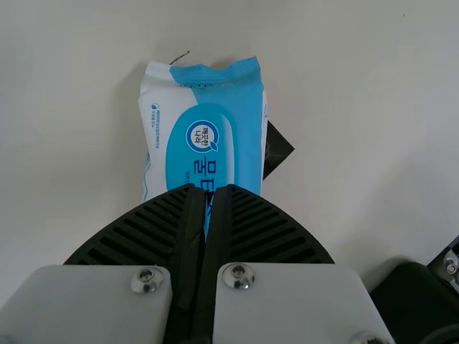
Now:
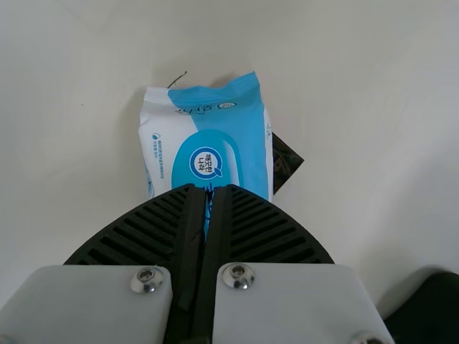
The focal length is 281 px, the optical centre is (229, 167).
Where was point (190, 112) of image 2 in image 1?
[191, 86]
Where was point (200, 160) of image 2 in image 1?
[197, 133]
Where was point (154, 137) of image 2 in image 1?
[153, 107]
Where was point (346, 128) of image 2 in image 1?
[335, 121]
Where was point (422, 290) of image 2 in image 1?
[391, 278]
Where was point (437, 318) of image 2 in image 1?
[401, 303]
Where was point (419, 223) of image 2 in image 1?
[393, 216]
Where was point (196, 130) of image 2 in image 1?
[196, 103]
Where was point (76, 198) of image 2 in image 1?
[64, 168]
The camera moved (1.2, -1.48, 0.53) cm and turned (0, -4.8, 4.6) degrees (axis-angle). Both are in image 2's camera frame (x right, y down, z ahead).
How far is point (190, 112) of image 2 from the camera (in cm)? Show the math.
In image 1: (191, 86)
Lens distortion: small
Corrected for the turn = (191, 86) rotated by (0, 4.8, -4.6) degrees = (208, 89)
Shift in y = 89 - 112 = -23 px
Pixels from centre = 89 - 167 = -78 px
Depth = (focal length · move down - pixels from centre · move ahead) / shift = (281 · (-1.48) - (-78) · 0.53) / (-23) = (-415.88 - (-41.34)) / (-23) = -374.54 / (-23) = 16.3 cm
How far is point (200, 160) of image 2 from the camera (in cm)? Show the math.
In image 1: (197, 133)
Lens distortion: small
Corrected for the turn = (197, 133) rotated by (0, 4.8, -4.6) degrees = (218, 135)
Shift in y = 135 - 160 = -25 px
Pixels from centre = 135 - 167 = -32 px
Depth = (focal length · move down - pixels from centre · move ahead) / shift = (281 · (-1.48) - (-32) · 0.53) / (-25) = (-415.88 - (-16.96)) / (-25) = -398.92 / (-25) = 16.0 cm
